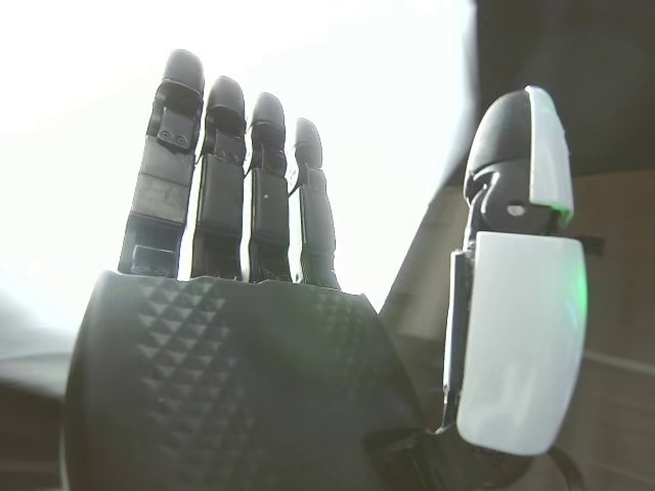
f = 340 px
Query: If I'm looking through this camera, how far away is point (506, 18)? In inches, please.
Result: About 26.1 inches.
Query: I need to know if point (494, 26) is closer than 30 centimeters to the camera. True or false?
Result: False.
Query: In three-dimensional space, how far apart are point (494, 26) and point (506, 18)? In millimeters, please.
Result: They're about 24 millimeters apart.
